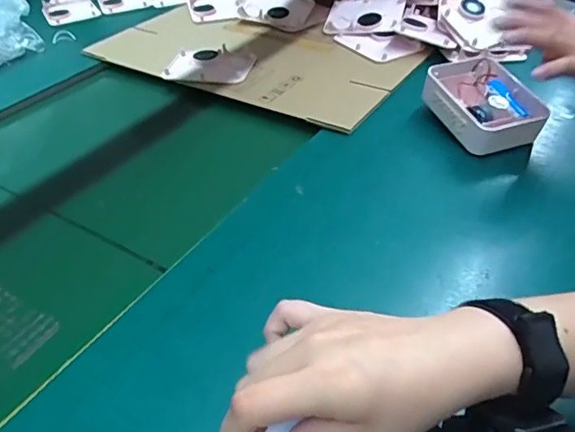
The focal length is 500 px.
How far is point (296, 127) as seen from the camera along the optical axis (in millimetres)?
631

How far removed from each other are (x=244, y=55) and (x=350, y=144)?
0.933 feet

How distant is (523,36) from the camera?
496mm

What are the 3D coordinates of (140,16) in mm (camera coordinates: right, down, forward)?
(-275, -374, 934)

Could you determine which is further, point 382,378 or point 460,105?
point 460,105

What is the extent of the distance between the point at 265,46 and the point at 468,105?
0.359 metres

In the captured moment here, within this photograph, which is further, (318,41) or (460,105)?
(318,41)

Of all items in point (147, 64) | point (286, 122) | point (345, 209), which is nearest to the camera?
point (345, 209)

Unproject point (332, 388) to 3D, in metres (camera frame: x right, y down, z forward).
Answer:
(0.020, 0.077, 0.223)

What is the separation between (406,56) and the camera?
733mm

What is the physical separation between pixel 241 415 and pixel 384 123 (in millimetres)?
456

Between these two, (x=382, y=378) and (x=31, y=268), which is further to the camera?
(x=31, y=268)

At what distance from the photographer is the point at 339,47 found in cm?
78.2

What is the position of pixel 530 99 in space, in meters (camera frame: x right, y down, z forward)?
(0.285, -0.136, 0.583)

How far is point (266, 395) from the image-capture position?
0.726 ft

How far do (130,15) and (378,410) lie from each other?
927mm

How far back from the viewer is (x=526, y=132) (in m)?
0.554

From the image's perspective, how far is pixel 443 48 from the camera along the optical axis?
2.392ft

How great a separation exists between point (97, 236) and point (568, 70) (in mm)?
494

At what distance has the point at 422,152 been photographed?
57.7cm

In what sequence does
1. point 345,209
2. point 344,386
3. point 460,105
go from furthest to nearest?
point 460,105, point 345,209, point 344,386

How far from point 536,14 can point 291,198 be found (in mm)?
311

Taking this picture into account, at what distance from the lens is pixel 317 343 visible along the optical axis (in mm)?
241
